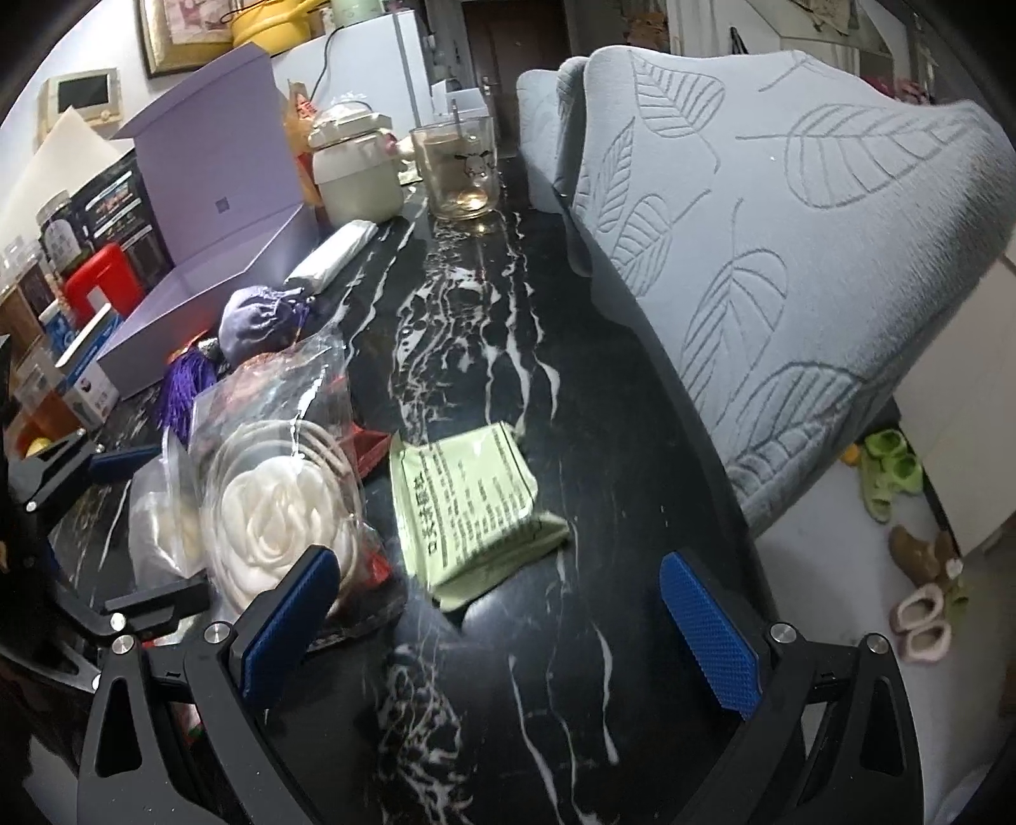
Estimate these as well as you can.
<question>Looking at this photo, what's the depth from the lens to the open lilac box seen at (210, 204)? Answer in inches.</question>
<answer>13.1 inches or so.</answer>
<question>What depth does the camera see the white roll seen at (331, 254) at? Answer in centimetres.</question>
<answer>Looks like 31.8 centimetres.</answer>
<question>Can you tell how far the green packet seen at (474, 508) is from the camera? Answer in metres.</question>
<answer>The depth is 0.133 metres.</answer>
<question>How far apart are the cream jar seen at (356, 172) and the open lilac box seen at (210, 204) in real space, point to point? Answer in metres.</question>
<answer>I get 0.215 metres.</answer>
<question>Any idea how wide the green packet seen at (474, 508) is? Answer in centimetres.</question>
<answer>roughly 5.1 centimetres</answer>
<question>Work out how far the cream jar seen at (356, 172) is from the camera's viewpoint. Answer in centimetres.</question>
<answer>The depth is 33.8 centimetres.</answer>
